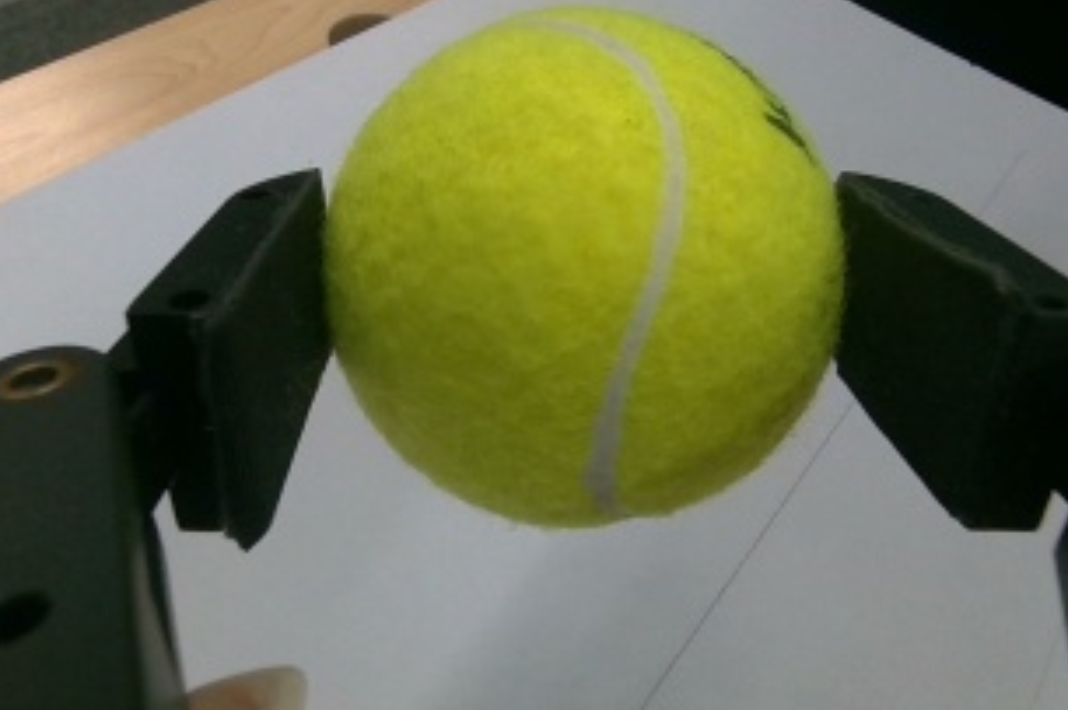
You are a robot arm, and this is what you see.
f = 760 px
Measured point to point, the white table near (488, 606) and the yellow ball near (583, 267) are 193 millimetres apart.
